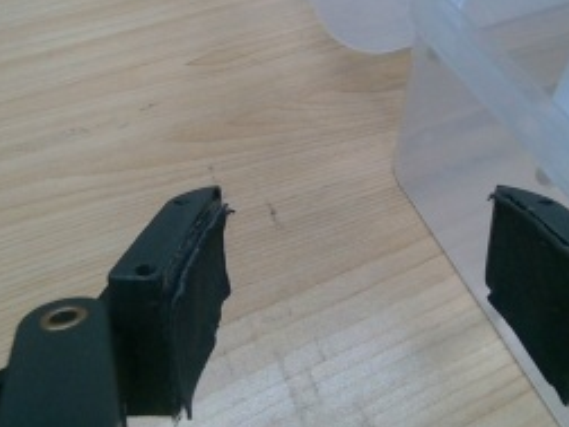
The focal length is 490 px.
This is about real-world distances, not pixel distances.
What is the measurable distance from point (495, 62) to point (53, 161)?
21.6cm

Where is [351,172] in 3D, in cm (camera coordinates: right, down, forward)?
(3.4, -2.1, 24.4)

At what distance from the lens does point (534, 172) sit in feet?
0.480

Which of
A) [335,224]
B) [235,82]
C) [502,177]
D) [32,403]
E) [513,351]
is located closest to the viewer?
[32,403]

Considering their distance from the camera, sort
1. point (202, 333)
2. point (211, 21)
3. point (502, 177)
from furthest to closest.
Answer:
point (211, 21), point (502, 177), point (202, 333)

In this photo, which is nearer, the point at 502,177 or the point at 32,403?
the point at 32,403

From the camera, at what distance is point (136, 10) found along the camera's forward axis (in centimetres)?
32.2

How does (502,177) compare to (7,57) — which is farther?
(7,57)

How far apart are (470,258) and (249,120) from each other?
0.134 m

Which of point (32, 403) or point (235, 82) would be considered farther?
point (235, 82)

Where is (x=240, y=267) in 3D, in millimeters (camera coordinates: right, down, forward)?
(-19, 24, 219)

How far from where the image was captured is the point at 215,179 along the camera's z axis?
9.66 inches

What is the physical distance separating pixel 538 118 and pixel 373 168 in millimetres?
120

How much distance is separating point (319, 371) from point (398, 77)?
17.3 centimetres

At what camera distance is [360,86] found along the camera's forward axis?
277 millimetres

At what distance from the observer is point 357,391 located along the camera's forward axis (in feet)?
0.619

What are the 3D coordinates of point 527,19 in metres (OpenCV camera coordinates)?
(0.083, -0.067, 0.161)

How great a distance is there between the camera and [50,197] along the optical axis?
0.243 m

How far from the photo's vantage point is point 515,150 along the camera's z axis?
15.1 cm

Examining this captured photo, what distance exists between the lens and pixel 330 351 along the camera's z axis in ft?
0.647

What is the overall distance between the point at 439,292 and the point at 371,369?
45mm

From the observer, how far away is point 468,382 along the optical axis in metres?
0.188

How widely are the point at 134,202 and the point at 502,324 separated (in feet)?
0.573
